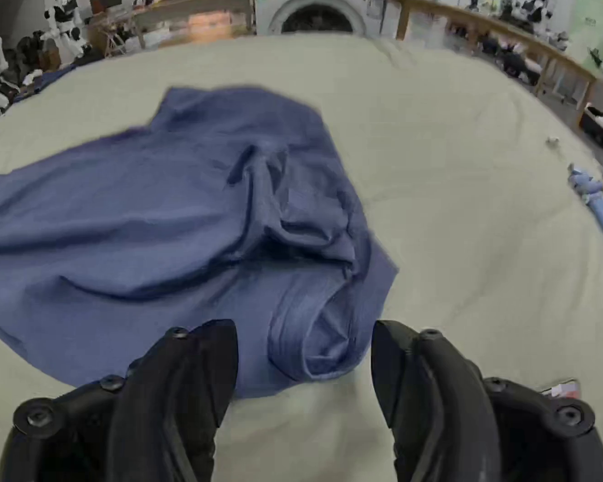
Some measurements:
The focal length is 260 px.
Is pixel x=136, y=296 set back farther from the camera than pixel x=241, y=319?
yes
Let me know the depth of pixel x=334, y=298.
14.7 cm
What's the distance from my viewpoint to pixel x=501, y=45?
254.3 cm
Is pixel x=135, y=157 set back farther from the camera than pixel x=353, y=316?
yes
